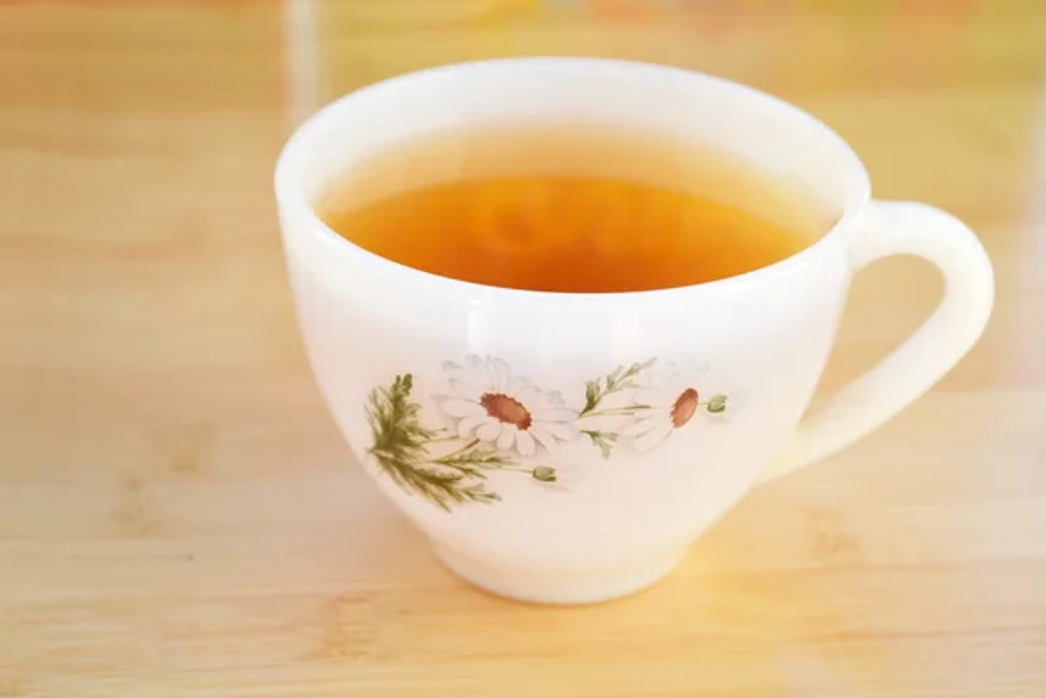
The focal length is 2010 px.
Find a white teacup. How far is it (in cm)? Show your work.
Position in the image: (600, 372)
Opposite edges: (312, 356), (987, 314)
Apparent span = sqrt((987 - 312)^2 + (356 - 314)^2) = 676 px
True span: about 9.7 cm
Distance = focal length * true span / apparent span = 2010 * 9.7 / 676 = 28.8 cm
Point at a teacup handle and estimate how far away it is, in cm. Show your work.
Position in the image: (919, 348)
Opposite edges: (773, 477), (961, 222)
Apparent span = sqrt((961 - 773)^2 + (477 - 222)^2) = 317 px
True span: about 4.8 cm
Distance = focal length * true span / apparent span = 2010 * 4.8 / 317 = 30.4 cm
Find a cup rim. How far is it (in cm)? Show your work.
Position in the image: (342, 245)
Opposite edges: (279, 171), (865, 203)
Apparent span = sqrt((865 - 279)^2 + (203 - 171)^2) = 587 px
True span: about 8.7 cm
Distance = focal length * true span / apparent span = 2010 * 8.7 / 587 = 29.8 cm
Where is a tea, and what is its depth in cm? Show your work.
Position in the image: (569, 210)
Opposite edges: (325, 199), (830, 220)
Apparent span = sqrt((830 - 325)^2 + (220 - 199)^2) = 505 px
True span: about 8.6 cm
Distance = focal length * true span / apparent span = 2010 * 8.6 / 505 = 34.2 cm
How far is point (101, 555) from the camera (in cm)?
31.9
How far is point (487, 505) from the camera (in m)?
0.291
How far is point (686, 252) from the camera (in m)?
0.339
